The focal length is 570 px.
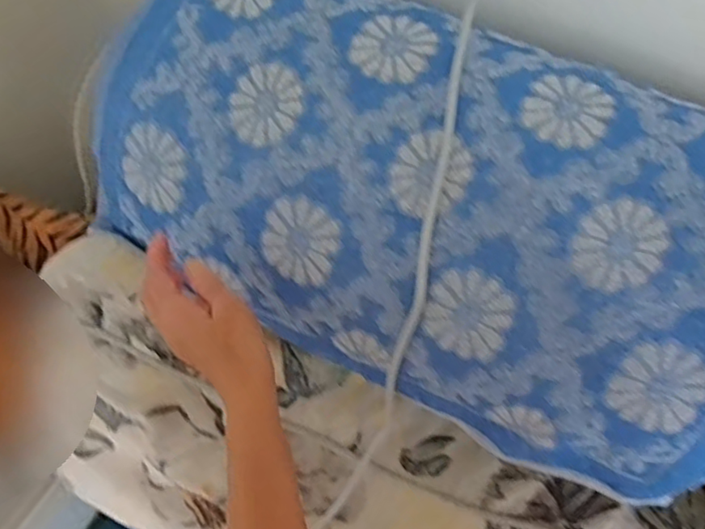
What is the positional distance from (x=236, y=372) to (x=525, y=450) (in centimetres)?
26.4

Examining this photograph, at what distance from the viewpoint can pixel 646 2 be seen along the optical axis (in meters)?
0.53

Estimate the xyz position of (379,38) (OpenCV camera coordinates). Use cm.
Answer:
(2.7, -19.4, 51.6)

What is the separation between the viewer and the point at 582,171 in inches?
17.34

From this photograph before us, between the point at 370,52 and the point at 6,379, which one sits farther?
the point at 6,379

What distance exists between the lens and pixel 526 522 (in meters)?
0.57

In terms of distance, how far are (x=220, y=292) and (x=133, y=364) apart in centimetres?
22.6

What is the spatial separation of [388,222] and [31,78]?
653 mm

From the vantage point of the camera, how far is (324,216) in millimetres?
494

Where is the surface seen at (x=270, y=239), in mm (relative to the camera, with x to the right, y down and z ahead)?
(-68, -20, 519)

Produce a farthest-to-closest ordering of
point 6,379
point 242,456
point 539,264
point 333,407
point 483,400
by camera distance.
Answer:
point 6,379 > point 333,407 > point 483,400 > point 539,264 > point 242,456

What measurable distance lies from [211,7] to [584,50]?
37.1 cm

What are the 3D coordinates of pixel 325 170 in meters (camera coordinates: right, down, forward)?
(-0.019, -0.077, 0.495)

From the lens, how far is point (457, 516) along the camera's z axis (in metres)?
0.58

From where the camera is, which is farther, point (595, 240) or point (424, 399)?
point (424, 399)

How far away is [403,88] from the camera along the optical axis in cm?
49.4

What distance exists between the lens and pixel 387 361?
51.6 centimetres

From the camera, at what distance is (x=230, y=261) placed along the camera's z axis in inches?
21.83

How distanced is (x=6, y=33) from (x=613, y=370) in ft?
2.81

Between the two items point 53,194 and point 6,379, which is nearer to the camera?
point 6,379

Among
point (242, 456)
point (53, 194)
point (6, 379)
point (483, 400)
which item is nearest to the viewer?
point (242, 456)

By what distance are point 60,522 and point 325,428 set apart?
18.63 inches

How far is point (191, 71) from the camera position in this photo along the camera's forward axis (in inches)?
21.59
